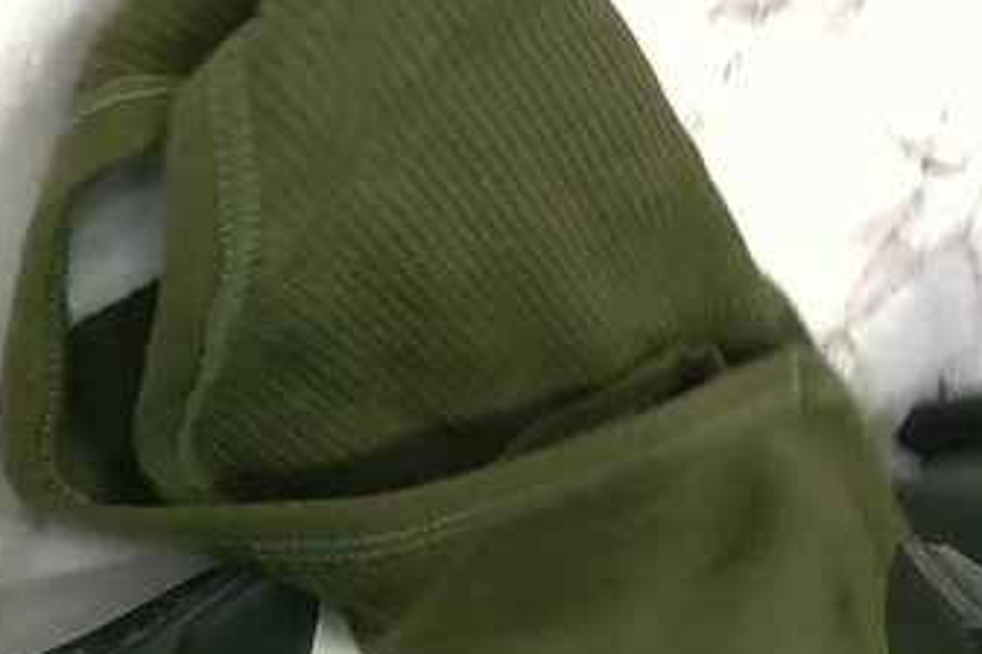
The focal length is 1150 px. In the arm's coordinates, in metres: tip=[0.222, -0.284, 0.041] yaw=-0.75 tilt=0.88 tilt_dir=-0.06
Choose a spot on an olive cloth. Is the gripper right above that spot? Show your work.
Olive cloth: pixel (463, 369)
Going straight down, the gripper lands at: (531, 541)
Offset right in the picture: about -0.006 m
Offset up in the picture: about 0.024 m
Picture right, in the arm's axes = (cos(yaw), sin(yaw)) = (cos(-0.75), sin(-0.75)) = (0.732, -0.682)
Picture up, in the arm's axes = (-sin(yaw), cos(yaw)) = (0.682, 0.732)
Move = offset right * picture right + offset up * picture up = -0.006 * (0.732, -0.682) + 0.024 * (0.682, 0.732) = (0.012, 0.022) m
New position = tip + move = (0.222, -0.284) + (0.012, 0.022) = (0.234, -0.262) m
Distance to move = sqrt(0.012^2 + 0.022^2) = 0.025 m
Lined up (within 0.02 m)? 0.025 >= 0.02, so no
